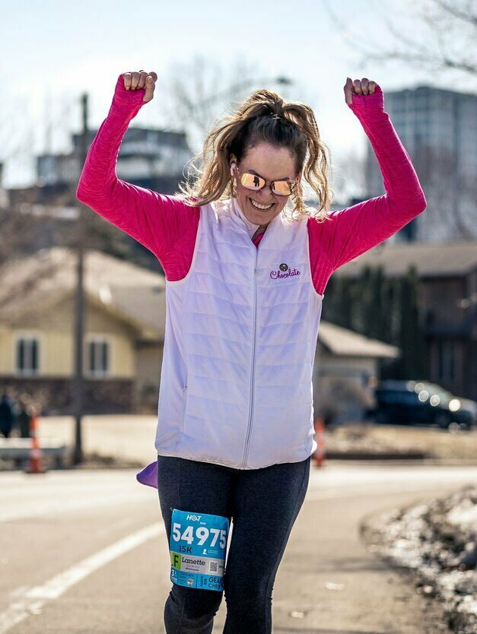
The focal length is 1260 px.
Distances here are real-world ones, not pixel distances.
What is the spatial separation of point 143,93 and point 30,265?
32.6m

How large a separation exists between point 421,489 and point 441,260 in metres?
43.3

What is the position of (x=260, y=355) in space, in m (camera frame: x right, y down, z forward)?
(0.07, 0.12, 4.02)

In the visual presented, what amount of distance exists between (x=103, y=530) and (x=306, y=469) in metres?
8.26

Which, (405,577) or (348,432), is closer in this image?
(405,577)

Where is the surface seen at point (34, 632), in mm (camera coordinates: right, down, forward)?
(-1085, 1681, 6711)

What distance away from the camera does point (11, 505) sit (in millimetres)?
14594

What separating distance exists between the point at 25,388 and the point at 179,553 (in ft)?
127

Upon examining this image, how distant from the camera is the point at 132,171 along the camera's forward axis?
6184cm

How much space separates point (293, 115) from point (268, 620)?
1.67 m

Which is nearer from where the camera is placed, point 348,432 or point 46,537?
point 46,537

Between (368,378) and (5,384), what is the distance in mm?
17510

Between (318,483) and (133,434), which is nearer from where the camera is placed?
(318,483)

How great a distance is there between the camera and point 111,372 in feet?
147

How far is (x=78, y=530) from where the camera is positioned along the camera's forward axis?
12094 millimetres

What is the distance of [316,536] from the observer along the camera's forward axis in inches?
484

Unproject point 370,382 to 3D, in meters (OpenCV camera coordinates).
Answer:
(5.28, 2.62, 50.31)

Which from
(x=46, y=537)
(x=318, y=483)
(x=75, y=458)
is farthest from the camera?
(x=75, y=458)

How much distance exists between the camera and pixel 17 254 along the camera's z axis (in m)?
33.2

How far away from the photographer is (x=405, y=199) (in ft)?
13.9

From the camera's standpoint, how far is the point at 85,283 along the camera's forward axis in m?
44.2

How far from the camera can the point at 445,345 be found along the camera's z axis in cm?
6269

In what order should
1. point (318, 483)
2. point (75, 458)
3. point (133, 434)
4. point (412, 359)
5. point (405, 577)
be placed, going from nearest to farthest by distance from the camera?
point (405, 577) → point (318, 483) → point (75, 458) → point (133, 434) → point (412, 359)
